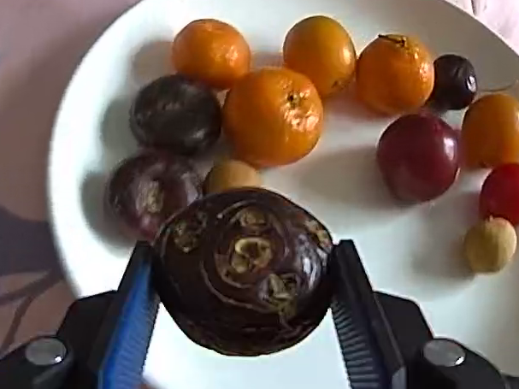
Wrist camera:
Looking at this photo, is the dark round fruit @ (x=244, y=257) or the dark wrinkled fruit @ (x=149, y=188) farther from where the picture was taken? The dark wrinkled fruit is further away.
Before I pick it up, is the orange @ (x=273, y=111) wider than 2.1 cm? yep
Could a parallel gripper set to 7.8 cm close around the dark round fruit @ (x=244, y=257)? yep
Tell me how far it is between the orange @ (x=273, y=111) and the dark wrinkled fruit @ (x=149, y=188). They're about 6.0 cm apart.
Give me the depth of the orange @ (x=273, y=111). About 21.8 cm from the camera.
